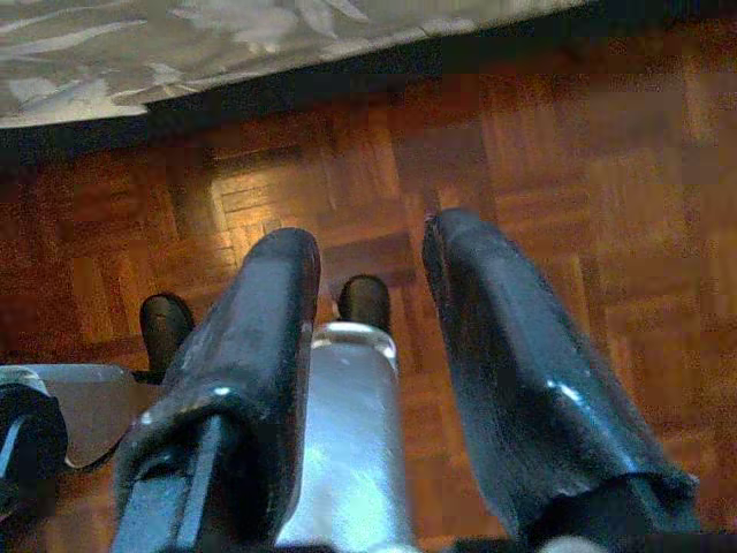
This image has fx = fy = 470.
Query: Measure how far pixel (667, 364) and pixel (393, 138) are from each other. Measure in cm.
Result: I get 54.0 cm.
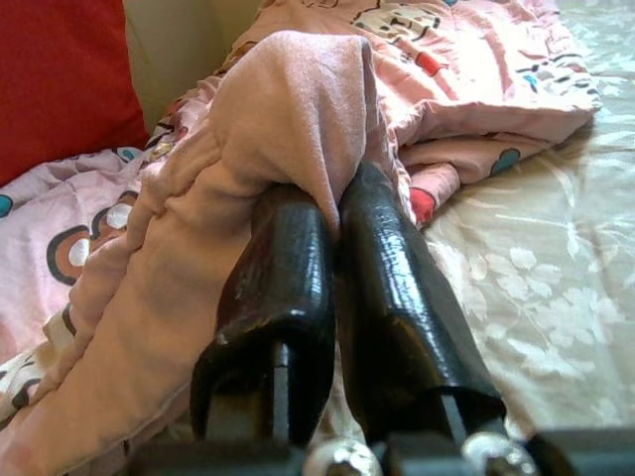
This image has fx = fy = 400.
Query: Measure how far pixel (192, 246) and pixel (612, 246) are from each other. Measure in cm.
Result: I get 49.1 cm.
